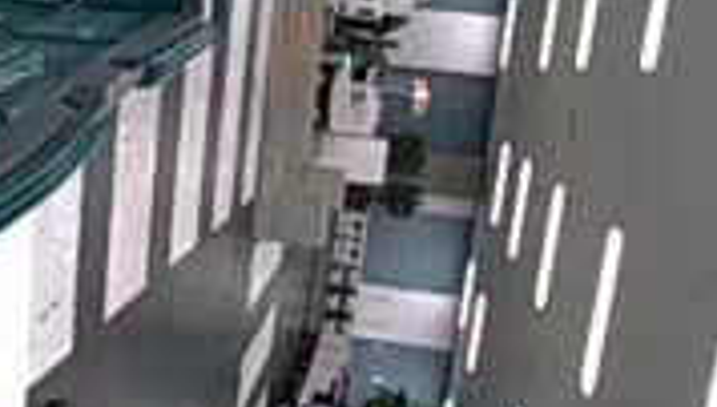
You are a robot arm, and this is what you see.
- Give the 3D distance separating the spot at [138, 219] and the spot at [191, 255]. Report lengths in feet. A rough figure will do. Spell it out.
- Four feet.
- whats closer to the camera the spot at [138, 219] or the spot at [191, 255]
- The spot at [138, 219].
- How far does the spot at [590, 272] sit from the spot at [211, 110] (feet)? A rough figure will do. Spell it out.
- Twelve feet.
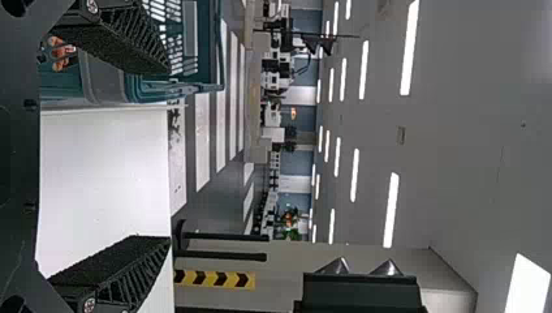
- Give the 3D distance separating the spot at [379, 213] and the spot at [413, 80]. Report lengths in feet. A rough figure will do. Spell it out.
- Seven feet.
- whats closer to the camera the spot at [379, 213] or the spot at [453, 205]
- The spot at [453, 205].
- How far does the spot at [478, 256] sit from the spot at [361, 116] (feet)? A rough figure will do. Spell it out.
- Fourteen feet.
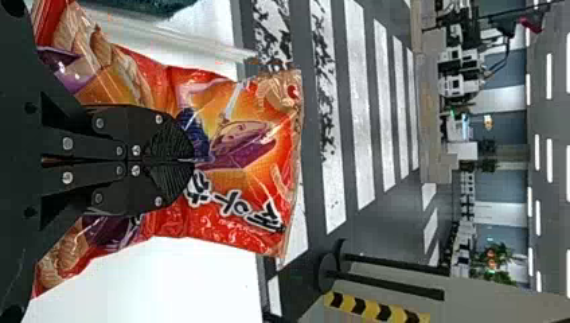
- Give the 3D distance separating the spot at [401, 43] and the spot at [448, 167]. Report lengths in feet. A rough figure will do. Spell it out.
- Nine feet.
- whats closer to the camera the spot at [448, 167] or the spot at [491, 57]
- The spot at [448, 167].
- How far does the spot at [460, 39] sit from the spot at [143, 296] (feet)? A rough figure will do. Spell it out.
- Thirty feet.
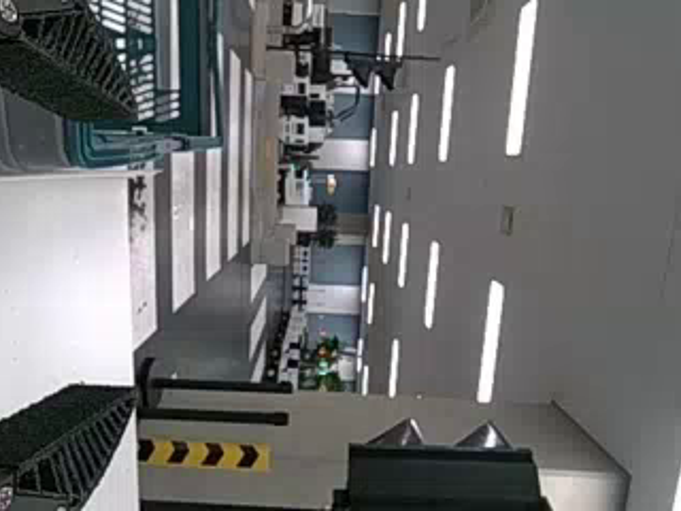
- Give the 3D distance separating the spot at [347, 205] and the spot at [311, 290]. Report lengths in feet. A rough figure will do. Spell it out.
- Seven feet.
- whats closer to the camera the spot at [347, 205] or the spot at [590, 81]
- The spot at [590, 81].
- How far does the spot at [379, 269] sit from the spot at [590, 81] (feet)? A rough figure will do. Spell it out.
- Twenty-two feet.
